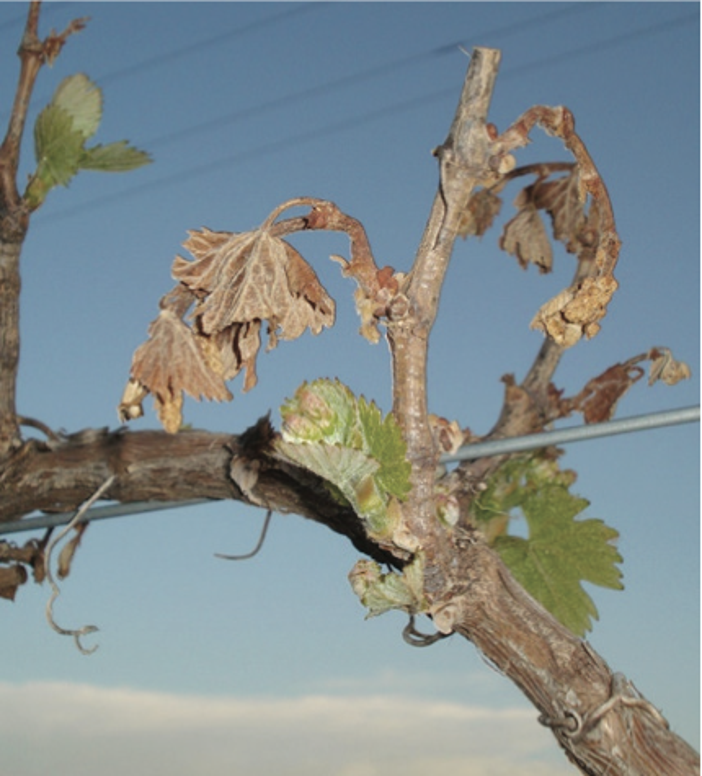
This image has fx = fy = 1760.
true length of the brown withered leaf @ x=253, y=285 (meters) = 0.043
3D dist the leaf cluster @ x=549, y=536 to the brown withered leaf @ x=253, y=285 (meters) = 0.186
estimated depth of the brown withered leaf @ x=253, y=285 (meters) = 0.449
